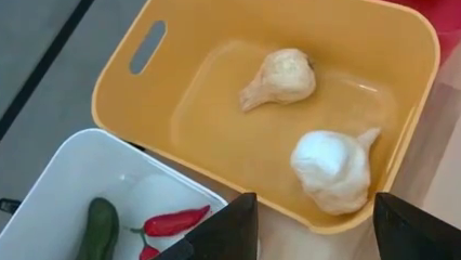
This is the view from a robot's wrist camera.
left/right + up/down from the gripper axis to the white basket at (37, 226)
left 0.175 m, then down 0.072 m

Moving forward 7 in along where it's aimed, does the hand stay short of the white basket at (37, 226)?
nope

